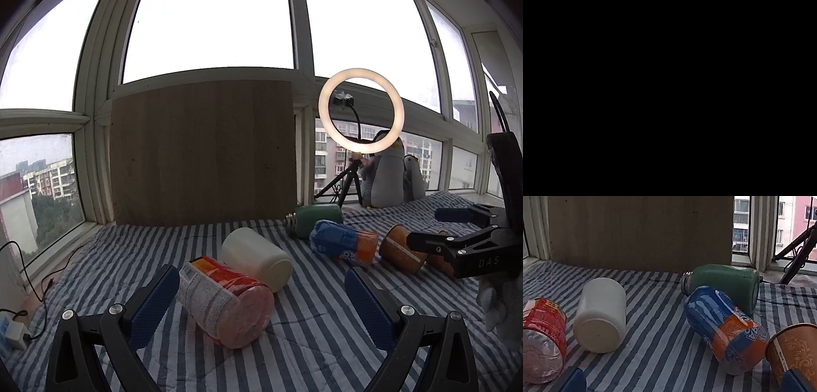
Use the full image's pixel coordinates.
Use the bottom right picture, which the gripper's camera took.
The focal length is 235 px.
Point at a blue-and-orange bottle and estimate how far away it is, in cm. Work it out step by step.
Pixel: (727, 330)
Edges: (708, 344), (742, 311)
Size in the image = sqrt((742 - 708)**2 + (344 - 311)**2) = 47 px
True size ~ 5.4 cm
Distance = focal length * true size / size in the image = 235 * 5.4 / 47 = 27.0 cm
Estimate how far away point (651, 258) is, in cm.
55.9
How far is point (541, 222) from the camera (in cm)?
69.5
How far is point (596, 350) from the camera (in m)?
0.296
